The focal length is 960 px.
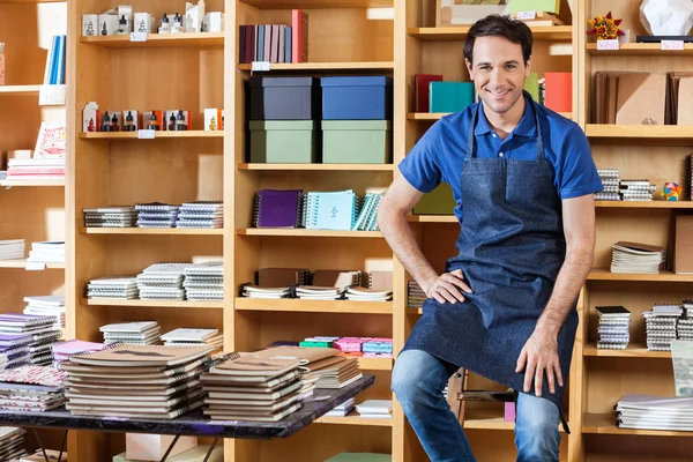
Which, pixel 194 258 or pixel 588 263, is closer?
pixel 588 263

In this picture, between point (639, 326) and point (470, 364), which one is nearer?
point (470, 364)

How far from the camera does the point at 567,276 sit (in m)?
2.77

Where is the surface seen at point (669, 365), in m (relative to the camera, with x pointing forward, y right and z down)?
(4.55, 1.53, 0.64)

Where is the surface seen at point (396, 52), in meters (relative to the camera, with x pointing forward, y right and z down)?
(4.31, 0.23, -0.80)

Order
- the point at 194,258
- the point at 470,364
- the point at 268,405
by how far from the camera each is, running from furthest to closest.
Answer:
the point at 194,258, the point at 470,364, the point at 268,405

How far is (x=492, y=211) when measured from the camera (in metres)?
2.86

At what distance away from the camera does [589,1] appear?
437 cm

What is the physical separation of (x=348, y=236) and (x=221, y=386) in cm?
232

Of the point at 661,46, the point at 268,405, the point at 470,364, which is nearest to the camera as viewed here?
the point at 268,405

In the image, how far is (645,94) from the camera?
4266 millimetres

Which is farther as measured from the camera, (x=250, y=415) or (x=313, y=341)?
(x=313, y=341)

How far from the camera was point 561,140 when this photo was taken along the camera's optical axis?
9.29 ft

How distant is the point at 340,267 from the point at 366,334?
0.36 metres

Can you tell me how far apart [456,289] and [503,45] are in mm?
741

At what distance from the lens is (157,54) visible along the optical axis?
496 centimetres

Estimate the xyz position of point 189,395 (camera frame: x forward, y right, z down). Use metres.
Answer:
(2.26, -0.37, 0.39)

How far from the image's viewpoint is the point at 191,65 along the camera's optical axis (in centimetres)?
491

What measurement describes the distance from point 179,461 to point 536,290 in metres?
2.31

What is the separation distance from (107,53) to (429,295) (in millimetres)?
2780

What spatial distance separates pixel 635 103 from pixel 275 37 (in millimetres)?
1653

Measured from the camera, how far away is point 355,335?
4.80 m

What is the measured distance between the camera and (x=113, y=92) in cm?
499
